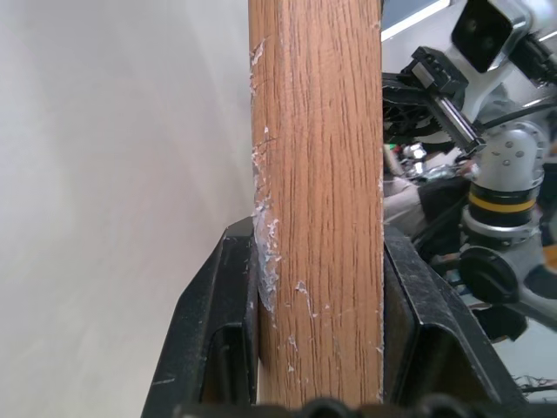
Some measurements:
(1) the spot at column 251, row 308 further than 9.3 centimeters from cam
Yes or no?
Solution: No.
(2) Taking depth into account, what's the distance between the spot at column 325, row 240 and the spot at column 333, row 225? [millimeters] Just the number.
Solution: 3
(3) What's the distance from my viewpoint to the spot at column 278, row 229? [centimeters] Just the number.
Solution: 6.8
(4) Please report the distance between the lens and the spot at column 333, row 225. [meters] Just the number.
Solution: 0.066
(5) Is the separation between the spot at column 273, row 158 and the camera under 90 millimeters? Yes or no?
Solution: Yes.
